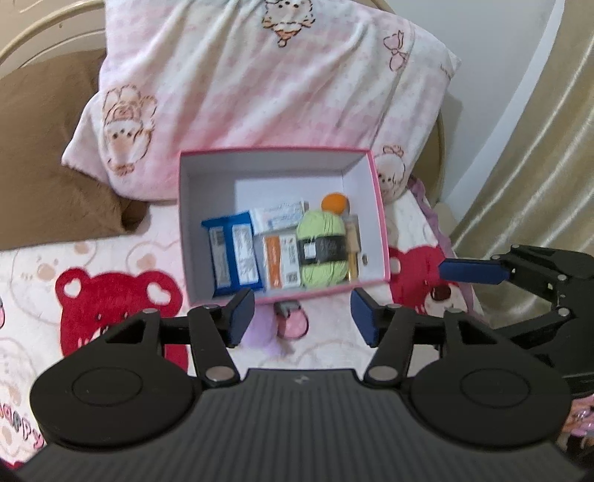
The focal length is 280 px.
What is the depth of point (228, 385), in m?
0.061
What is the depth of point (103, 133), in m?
0.315
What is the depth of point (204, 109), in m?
0.360
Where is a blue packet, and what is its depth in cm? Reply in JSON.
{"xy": [236, 271], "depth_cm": 43.2}
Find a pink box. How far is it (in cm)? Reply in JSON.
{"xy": [225, 181], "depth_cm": 44.2}
